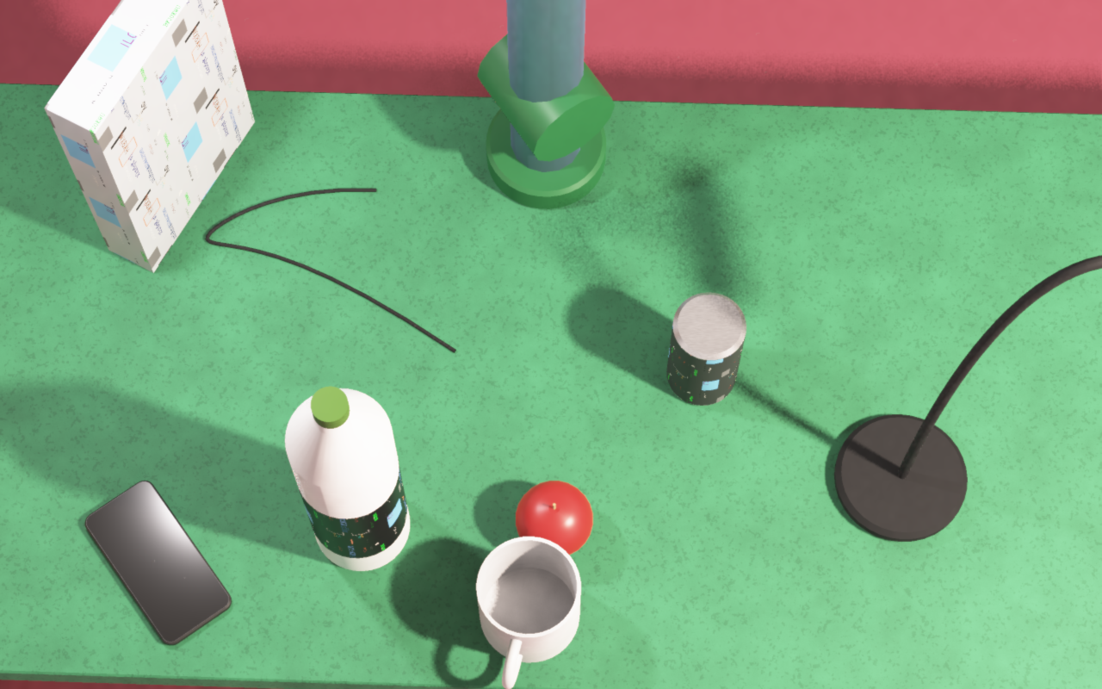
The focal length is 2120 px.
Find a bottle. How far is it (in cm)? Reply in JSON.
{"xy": [349, 477], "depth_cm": 171.4}
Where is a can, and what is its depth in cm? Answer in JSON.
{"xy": [705, 348], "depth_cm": 188.7}
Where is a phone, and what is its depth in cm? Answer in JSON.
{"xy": [157, 562], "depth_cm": 193.0}
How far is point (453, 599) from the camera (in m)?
1.925
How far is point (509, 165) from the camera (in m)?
2.055
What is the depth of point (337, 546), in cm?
187.3
